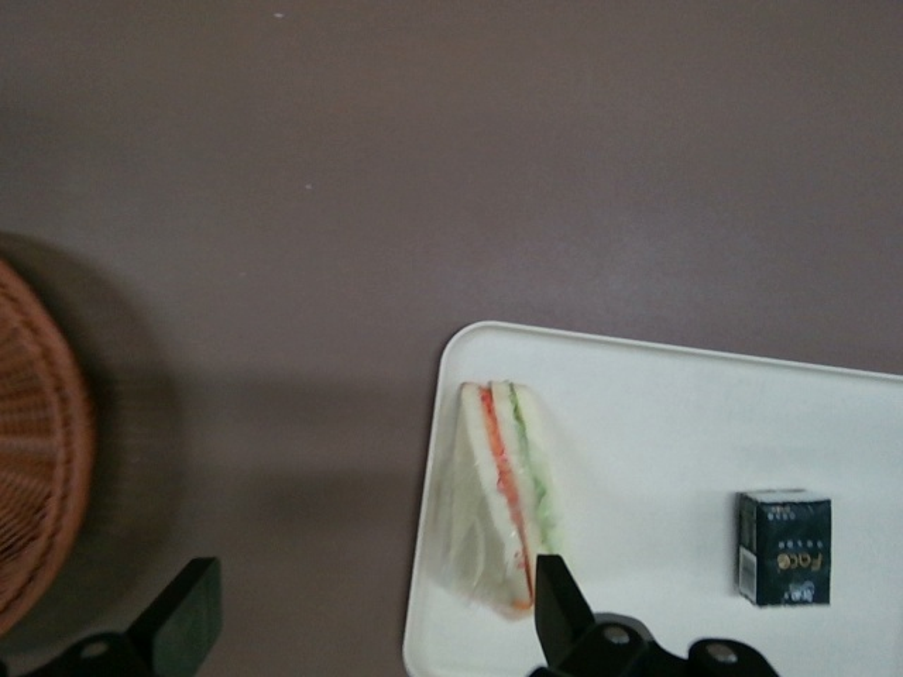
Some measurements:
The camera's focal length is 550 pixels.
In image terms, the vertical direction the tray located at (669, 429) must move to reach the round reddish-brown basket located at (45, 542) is down.
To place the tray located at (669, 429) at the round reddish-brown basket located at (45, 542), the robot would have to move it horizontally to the left in the image.
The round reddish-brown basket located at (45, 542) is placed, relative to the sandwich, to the left in this shot.
